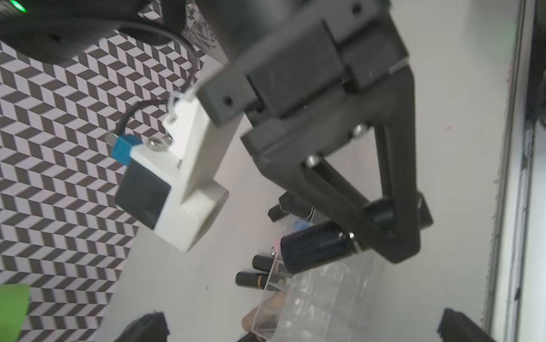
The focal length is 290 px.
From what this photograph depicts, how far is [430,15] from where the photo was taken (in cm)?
37.7

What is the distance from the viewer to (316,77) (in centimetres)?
8.5

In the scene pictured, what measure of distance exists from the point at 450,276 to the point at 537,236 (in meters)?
0.08

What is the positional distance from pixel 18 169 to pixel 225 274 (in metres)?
0.45

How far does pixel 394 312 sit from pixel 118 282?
1.971 ft

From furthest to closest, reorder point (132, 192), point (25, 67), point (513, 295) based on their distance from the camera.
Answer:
1. point (25, 67)
2. point (513, 295)
3. point (132, 192)

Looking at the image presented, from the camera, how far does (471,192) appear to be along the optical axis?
28.3 cm

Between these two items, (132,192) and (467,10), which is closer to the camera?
(132,192)

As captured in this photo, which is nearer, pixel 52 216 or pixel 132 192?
pixel 132 192

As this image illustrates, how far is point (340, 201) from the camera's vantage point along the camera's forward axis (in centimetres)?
12.0

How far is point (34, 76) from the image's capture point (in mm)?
573

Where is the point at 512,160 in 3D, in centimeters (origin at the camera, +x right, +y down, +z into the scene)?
(23.8, -1.0, 26.7)

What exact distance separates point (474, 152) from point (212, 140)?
289mm

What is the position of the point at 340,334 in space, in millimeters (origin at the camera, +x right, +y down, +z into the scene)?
(77, 171, 322)

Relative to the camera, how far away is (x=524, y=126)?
0.27m

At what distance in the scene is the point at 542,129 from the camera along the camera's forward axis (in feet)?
0.85

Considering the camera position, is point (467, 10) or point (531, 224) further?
point (467, 10)

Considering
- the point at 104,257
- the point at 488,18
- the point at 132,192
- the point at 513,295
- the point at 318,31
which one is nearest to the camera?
the point at 318,31

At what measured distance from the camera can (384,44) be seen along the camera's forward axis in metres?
0.09

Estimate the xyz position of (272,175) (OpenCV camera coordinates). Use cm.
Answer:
(0.1, 0.2, 11.3)

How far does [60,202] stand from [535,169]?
781mm

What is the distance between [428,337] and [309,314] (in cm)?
13.4

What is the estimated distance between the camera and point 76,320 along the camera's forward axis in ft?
2.19
